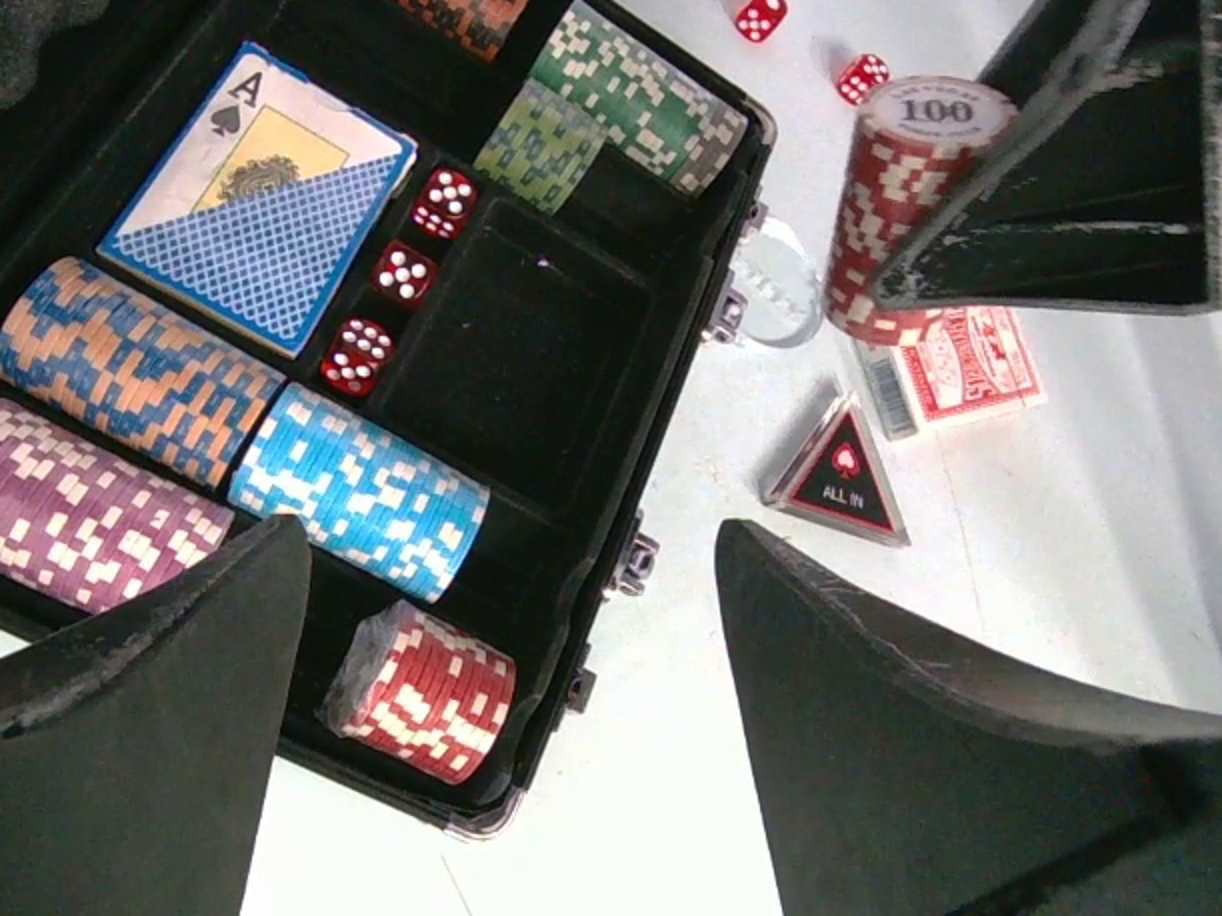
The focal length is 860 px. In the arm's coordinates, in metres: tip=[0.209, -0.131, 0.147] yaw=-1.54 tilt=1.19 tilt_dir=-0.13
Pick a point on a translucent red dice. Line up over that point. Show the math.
Translucent red dice: at (763, 15)
Going straight down, the gripper lands at: (359, 601)
Gap right in the picture ≈ 0.180 m
Gap up in the picture ≈ 0.280 m
Picture right, in the arm's axes = (cos(yaw), sin(yaw)) = (cos(-1.54), sin(-1.54)) = (0.031, -1.000)
Picture up, in the arm's axes = (-sin(yaw), cos(yaw)) = (1.000, 0.031)
Move = gap right × picture right + gap up × picture up = 0.180 × (0.031, -1.000) + 0.280 × (1.000, 0.031) = (0.286, -0.171) m
Target = tip + move = (0.209, -0.131) + (0.286, -0.171) = (0.495, -0.302) m
Distance to move = √(0.286² + (-0.171)²) = 0.333 m
Lined up already (within 0.02 m)? 0.333 ≥ 0.02, so no
